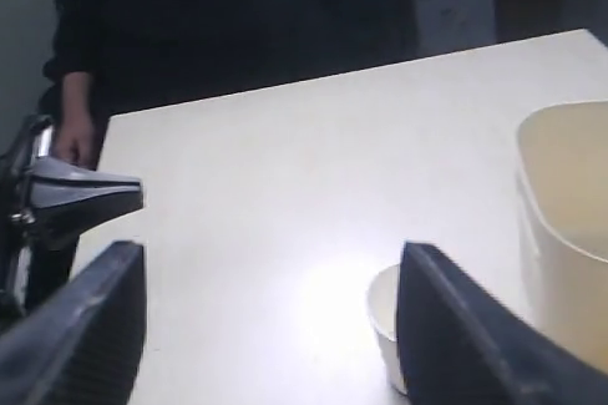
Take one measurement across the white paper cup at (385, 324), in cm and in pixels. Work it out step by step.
Physical span ≈ 8.6 cm
Edges: (382, 271), (388, 378)
Span in pixels = √((388 - 382)² + (378 - 271)²) = 107 px
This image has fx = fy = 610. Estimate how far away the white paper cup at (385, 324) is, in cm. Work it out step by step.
Depth = focal length × physical span / span in pixels = 610 × 8.6 / 107 = 49.0 cm
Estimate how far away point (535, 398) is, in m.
0.069
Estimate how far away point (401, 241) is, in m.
0.622
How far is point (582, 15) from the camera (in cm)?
178.5
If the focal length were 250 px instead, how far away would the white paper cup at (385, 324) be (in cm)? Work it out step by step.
Depth = focal length × physical span / span in pixels = 250 × 8.6 / 107 = 20.1 cm
